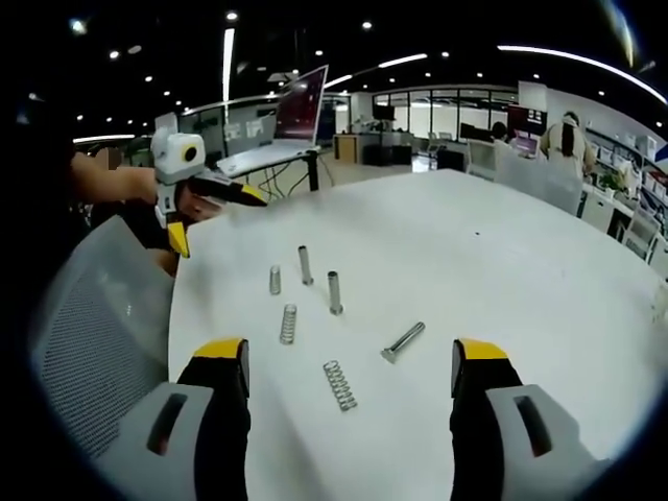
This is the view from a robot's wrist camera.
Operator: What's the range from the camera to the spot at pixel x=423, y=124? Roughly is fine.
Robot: Somewhere near 4.9 m.
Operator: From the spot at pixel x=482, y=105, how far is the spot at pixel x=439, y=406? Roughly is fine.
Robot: Roughly 5.9 m.
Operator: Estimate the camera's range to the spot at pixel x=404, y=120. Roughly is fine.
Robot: 5.1 m.
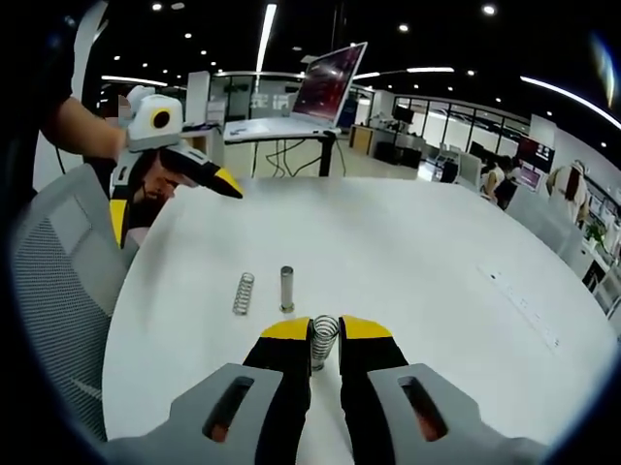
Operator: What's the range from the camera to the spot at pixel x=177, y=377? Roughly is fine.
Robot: Somewhere near 0.1 m.
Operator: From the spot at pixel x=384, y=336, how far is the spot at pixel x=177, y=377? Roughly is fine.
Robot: Roughly 0.2 m.
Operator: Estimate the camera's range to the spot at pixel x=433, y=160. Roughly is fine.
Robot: 4.6 m.
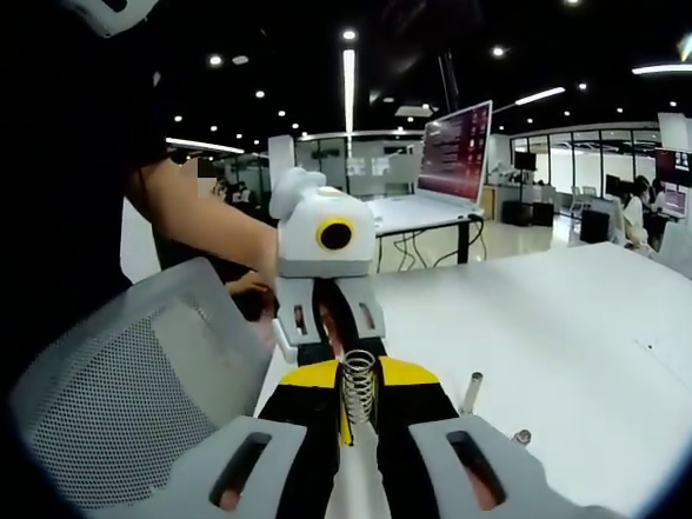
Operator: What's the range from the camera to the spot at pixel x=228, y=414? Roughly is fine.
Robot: Somewhere near 0.2 m.
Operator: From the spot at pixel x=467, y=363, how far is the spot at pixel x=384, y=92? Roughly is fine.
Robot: Roughly 4.6 m.
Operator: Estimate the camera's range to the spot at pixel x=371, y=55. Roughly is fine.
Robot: 2.5 m.
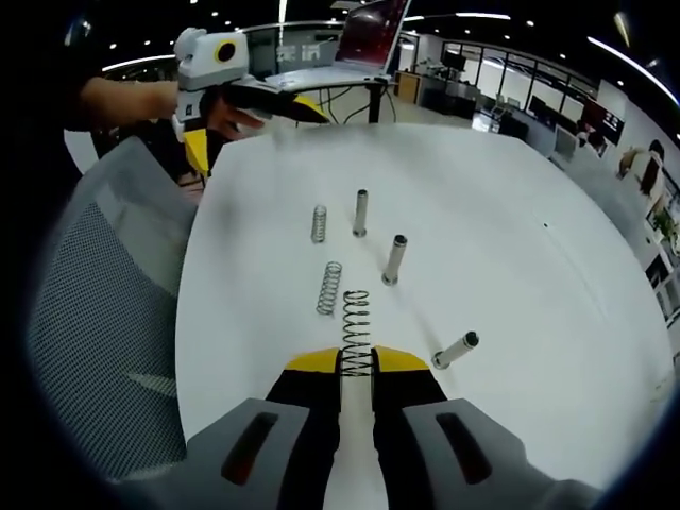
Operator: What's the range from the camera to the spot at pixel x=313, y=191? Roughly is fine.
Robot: Somewhere near 0.3 m.
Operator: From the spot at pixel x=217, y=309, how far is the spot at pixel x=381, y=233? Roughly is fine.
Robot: Roughly 0.2 m.
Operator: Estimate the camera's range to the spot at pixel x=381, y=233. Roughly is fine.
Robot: 0.3 m.
